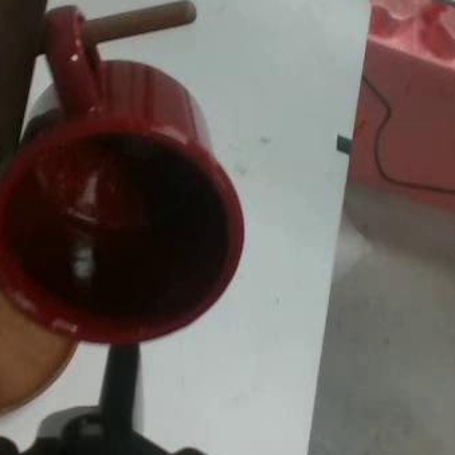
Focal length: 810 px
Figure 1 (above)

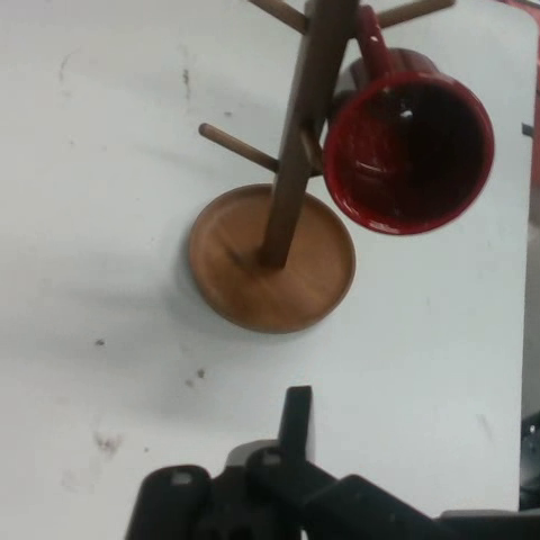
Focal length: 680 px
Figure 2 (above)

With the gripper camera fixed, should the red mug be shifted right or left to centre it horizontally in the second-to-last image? right
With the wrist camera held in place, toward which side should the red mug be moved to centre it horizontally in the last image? left
